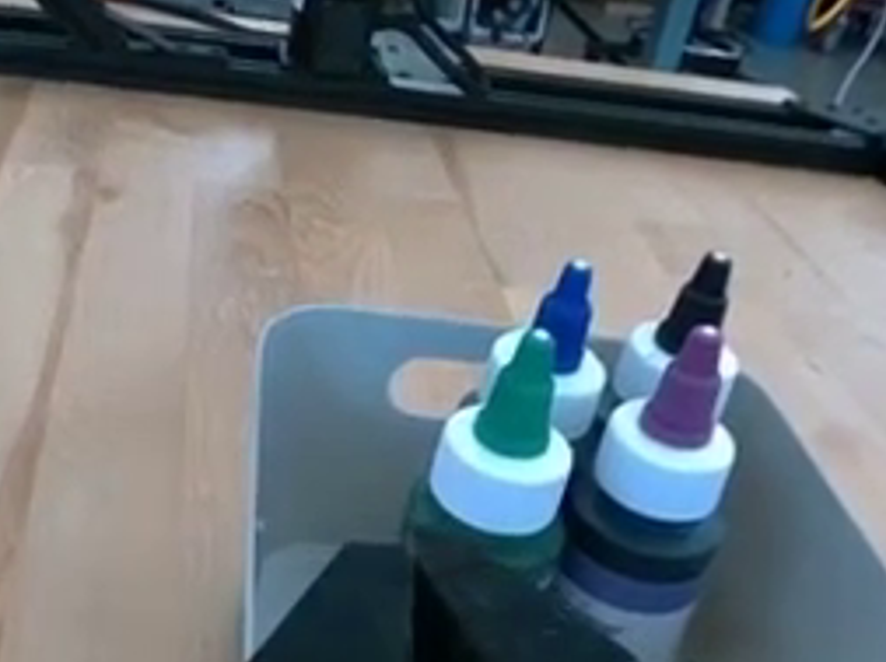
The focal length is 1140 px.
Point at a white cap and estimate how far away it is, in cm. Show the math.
Location: (495, 492)
Opposite edges: (437, 457), (565, 493)
Apparent size = √((565 - 437)² + (493 - 457)²) = 133 px
Actual size ≈ 2.8 cm
Distance = focal length · actual size / apparent size = 1140 · 2.8 / 133 = 24.0 cm
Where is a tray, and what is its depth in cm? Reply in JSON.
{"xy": [817, 649], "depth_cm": 26.2}
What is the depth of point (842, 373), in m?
0.493
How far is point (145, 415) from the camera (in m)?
0.395
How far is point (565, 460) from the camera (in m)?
0.236
